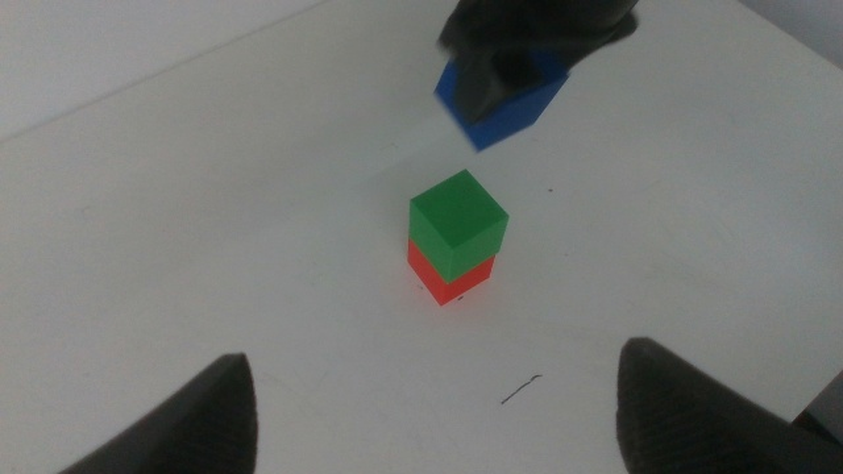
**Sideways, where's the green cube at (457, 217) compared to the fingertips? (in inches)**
right: 0.8

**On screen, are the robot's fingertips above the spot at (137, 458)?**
yes

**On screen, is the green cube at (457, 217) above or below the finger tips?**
above

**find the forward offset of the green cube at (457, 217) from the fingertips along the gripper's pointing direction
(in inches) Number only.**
11.0

